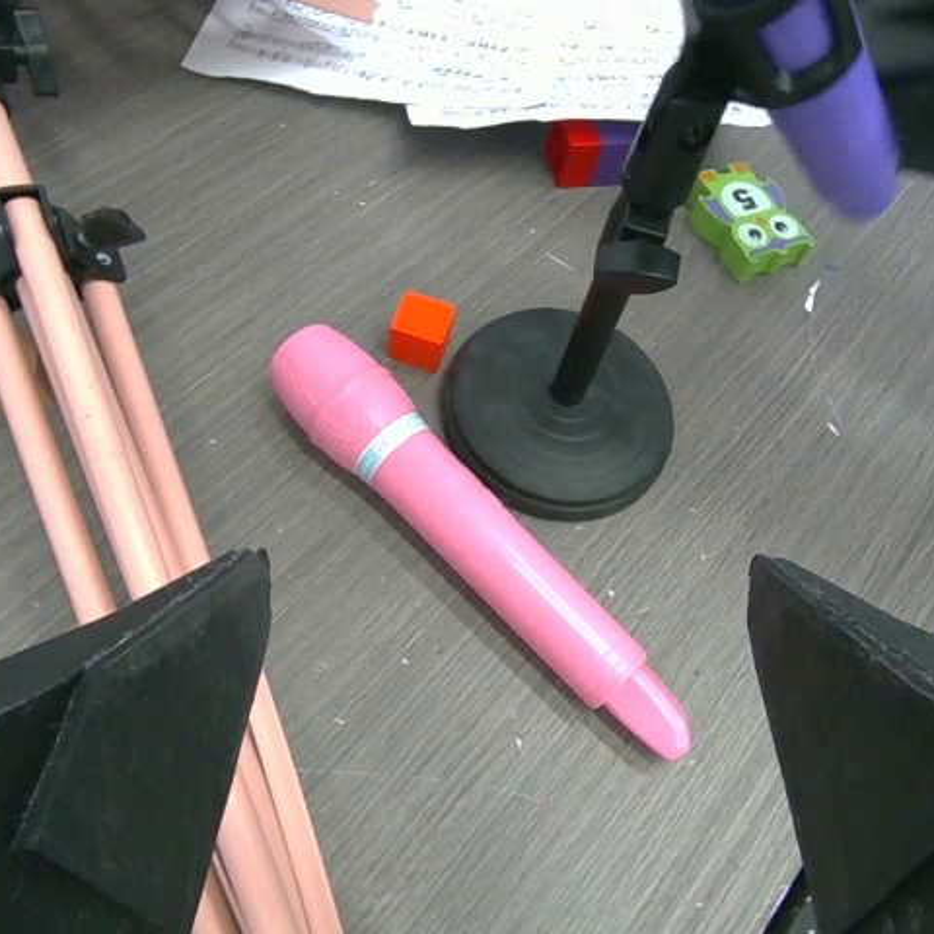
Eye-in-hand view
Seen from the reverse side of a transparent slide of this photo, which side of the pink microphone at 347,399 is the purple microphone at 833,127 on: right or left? left
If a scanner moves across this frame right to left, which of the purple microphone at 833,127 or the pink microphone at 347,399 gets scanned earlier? the purple microphone
